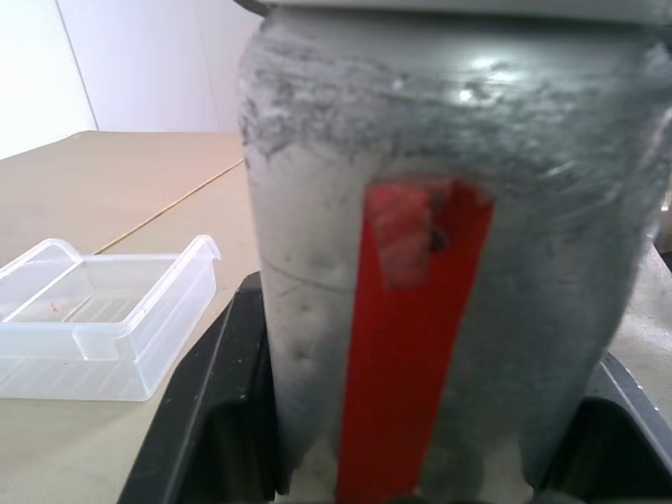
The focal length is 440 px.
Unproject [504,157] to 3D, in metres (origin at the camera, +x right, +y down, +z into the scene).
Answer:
(0.019, -0.011, 0.050)

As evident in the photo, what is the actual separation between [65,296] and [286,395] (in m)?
0.25

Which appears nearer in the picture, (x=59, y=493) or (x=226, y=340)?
(x=226, y=340)

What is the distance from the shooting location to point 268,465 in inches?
2.50

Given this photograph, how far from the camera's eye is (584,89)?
4.9 centimetres

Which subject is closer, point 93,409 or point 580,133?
point 580,133

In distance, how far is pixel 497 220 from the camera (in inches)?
2.08

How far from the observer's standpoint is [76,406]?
8.12 inches

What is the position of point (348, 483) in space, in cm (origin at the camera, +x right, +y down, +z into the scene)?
(0.2, 3.2, 6.0)

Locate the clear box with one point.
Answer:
(95, 317)

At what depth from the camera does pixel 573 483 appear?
6.3 centimetres

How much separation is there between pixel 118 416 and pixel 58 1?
0.90 m

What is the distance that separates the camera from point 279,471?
0.07 metres

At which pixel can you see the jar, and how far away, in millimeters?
(451,239), 54 millimeters

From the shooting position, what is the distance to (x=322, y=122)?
54 millimetres

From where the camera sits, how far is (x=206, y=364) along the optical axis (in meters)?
0.06

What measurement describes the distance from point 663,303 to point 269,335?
0.811 feet

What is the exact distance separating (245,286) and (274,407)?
0.071 ft
